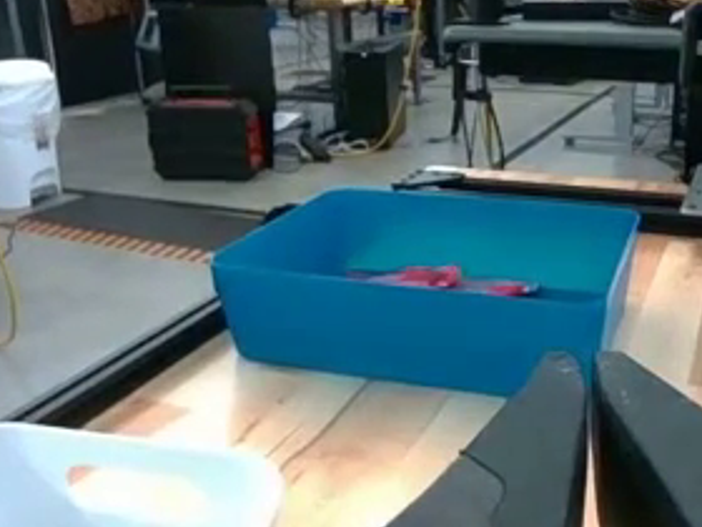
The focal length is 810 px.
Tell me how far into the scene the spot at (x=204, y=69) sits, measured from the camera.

approximately 447 cm

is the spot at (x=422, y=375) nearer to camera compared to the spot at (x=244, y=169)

yes

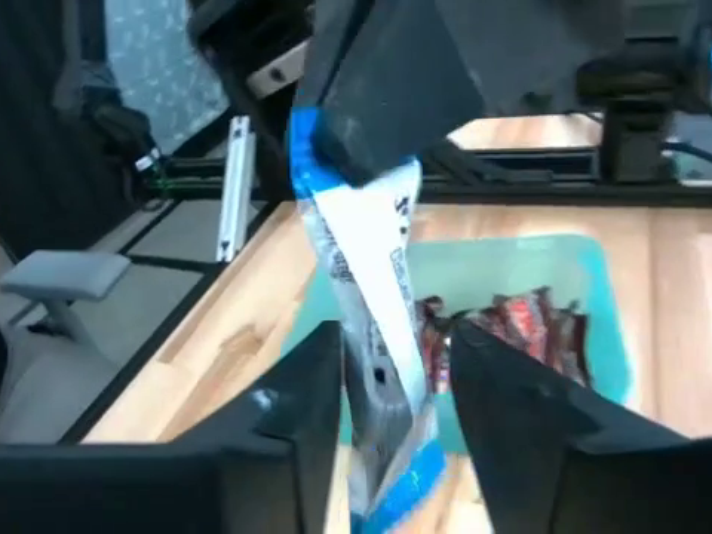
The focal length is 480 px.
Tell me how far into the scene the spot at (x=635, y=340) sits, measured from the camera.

approximately 31 cm

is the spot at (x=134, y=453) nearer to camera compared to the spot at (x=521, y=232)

yes

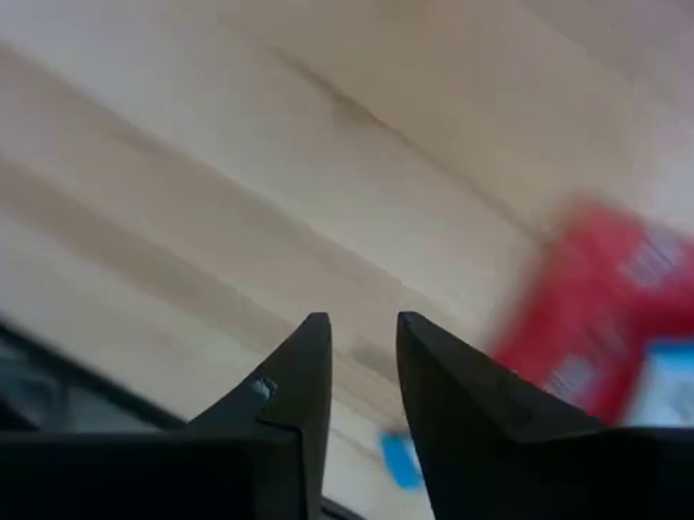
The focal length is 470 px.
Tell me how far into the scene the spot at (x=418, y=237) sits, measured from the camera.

approximately 16 cm

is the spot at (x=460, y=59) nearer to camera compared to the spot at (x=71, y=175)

yes

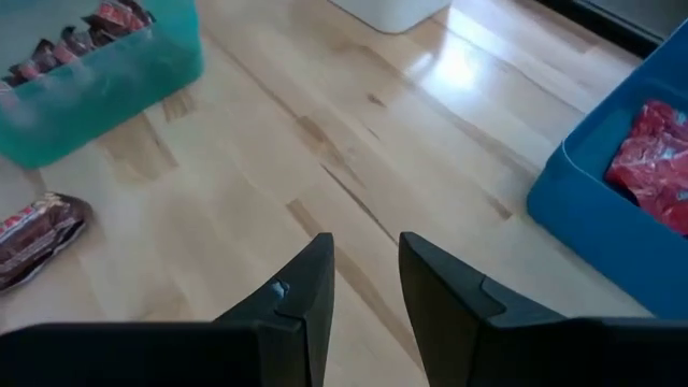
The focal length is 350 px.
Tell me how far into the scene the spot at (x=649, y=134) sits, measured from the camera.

approximately 30 cm

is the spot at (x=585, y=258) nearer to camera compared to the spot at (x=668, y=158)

yes

